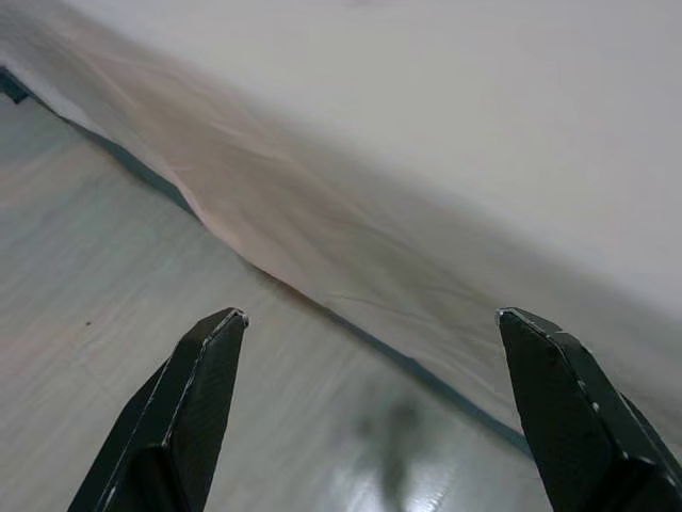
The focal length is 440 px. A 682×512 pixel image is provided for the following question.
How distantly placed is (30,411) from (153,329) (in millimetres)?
242

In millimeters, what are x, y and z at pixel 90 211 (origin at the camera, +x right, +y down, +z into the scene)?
(-544, -92, 923)

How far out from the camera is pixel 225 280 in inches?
31.54

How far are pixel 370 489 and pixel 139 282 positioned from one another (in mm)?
556

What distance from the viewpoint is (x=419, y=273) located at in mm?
267

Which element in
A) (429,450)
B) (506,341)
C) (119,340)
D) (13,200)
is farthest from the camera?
(13,200)

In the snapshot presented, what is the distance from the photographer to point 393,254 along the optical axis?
0.896ft

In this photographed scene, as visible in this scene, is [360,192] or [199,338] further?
[360,192]

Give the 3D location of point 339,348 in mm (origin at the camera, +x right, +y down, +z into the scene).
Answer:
(-8, 150, 694)

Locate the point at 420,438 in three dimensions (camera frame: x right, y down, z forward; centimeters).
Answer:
(10.8, 26.2, 61.3)

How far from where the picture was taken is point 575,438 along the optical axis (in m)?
0.075

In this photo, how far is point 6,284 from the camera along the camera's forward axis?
0.865 meters

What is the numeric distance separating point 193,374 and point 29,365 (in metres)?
0.905

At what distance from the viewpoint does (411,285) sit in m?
0.284

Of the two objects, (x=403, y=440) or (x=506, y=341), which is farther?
(x=403, y=440)

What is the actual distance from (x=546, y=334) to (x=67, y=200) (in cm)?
108.7

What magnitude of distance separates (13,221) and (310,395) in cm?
78.4

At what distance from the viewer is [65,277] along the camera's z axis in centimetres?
85.2

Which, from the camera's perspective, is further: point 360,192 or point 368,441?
point 368,441

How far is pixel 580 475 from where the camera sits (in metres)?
0.073

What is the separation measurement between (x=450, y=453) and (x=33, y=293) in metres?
0.822

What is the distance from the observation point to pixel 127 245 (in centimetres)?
86.8

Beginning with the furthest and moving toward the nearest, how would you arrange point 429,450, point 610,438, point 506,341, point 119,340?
point 119,340 > point 429,450 > point 506,341 > point 610,438
